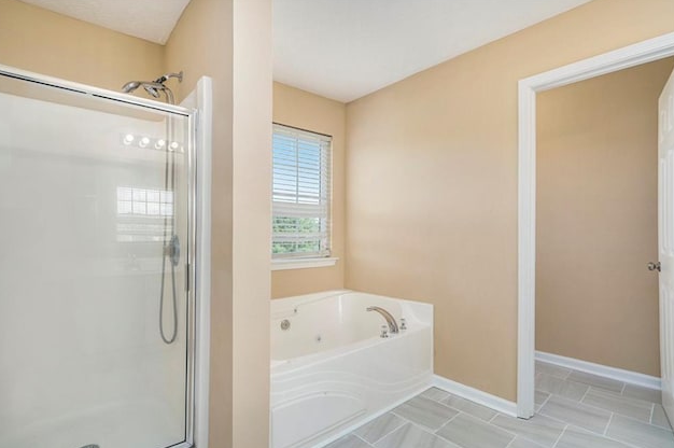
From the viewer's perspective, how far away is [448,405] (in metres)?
2.33

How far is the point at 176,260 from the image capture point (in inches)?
68.9

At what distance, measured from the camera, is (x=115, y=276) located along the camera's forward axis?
180 centimetres

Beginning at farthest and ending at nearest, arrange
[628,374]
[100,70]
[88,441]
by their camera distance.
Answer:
[628,374] > [100,70] > [88,441]

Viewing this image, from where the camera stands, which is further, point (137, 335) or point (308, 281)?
point (308, 281)

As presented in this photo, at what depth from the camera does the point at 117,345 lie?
1829 mm

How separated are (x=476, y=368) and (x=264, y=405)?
1.56 meters

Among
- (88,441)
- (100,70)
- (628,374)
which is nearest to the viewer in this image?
(88,441)

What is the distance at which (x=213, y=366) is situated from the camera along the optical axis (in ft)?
5.22

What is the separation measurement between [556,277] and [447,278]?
3.82 feet

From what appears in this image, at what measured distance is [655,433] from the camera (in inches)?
78.1

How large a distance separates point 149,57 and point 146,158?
107cm

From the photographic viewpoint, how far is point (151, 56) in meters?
2.43

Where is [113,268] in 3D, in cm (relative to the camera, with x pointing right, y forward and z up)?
(-115, 179, -23)

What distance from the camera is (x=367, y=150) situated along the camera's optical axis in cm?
331

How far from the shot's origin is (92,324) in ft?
5.94

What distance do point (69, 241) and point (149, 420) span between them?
992 mm

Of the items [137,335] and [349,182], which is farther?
[349,182]

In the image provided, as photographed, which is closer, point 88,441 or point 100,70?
point 88,441

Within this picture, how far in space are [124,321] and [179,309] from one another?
0.35m

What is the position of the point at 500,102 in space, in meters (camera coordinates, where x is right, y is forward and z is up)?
(1.08, 2.32, 0.80)

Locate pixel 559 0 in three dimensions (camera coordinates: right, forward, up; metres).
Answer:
(1.22, 1.93, 1.23)

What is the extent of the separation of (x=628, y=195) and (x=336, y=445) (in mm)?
2744
